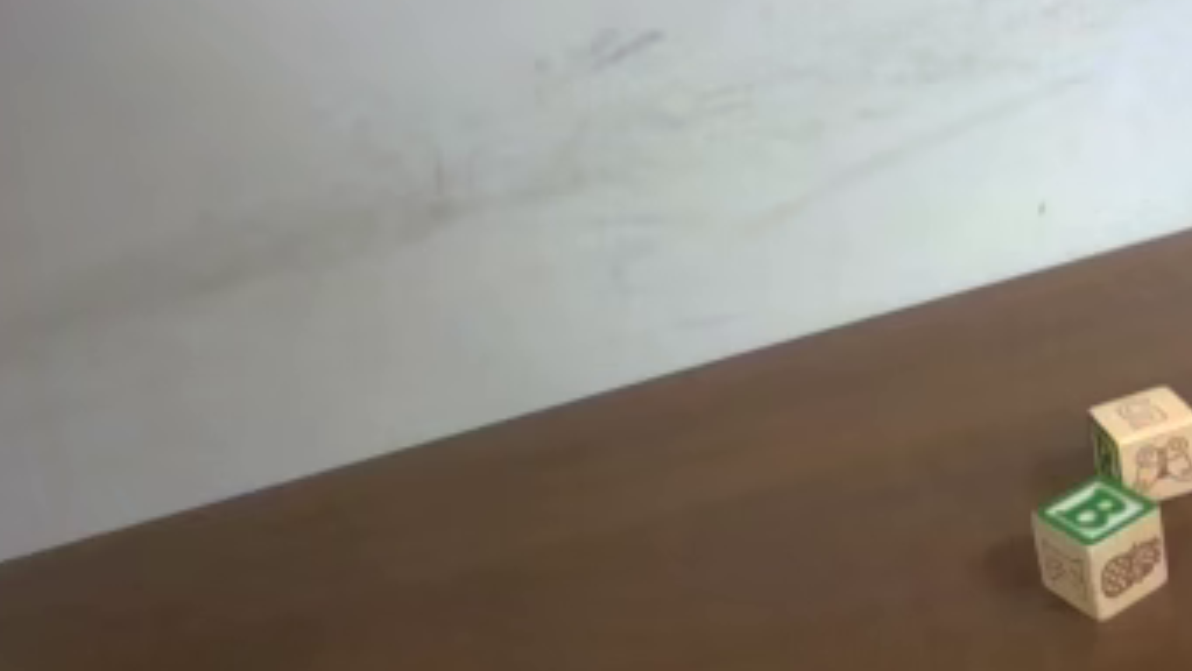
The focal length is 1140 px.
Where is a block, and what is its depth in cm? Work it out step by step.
Location: (1095, 529)
Edges: (1042, 580), (1159, 516)
Size in the image = √((1159 - 1042)² + (580 - 516)²) = 133 px
Actual size ≈ 4.3 cm
Distance = focal length · actual size / size in the image = 1140 · 4.3 / 133 = 36.9 cm
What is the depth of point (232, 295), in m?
0.60
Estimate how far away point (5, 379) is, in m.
0.62
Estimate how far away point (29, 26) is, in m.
0.53
